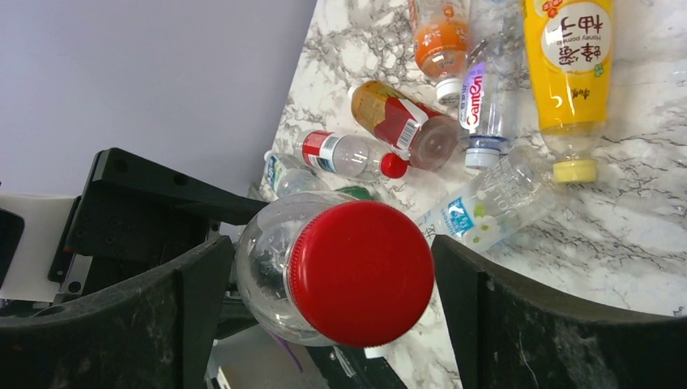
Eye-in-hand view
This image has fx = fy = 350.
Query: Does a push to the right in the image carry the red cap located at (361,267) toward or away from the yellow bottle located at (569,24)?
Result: Toward
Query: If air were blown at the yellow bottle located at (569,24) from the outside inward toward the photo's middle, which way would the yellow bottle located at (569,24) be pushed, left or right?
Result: Left
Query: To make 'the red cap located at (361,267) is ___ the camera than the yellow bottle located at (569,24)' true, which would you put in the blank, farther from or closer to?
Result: Closer to
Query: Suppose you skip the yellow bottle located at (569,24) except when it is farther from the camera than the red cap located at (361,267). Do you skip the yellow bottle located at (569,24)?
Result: No
